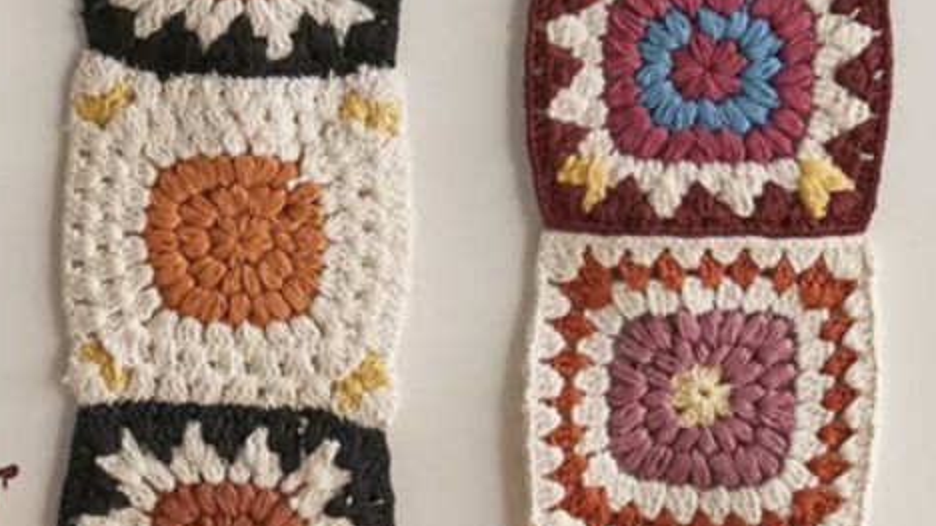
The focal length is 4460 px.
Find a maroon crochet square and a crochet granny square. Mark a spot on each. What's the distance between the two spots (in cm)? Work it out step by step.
Maroon crochet square: pixel (707, 71), depth ≈ 174.9 cm
Crochet granny square: pixel (235, 239), depth ≈ 175.0 cm
Gap across the image ≈ 19.7 cm
Depth gap = 175.0 - 174.9 = 0.1 cm
Distance = √(gap across the image² + depth gap²) = √(19.7² + 0.1²) = 19.7 cm
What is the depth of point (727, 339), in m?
1.747
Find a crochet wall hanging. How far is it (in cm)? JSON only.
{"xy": [239, 191], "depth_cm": 175.1}
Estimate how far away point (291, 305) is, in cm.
175.2
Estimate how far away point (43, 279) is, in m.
1.764
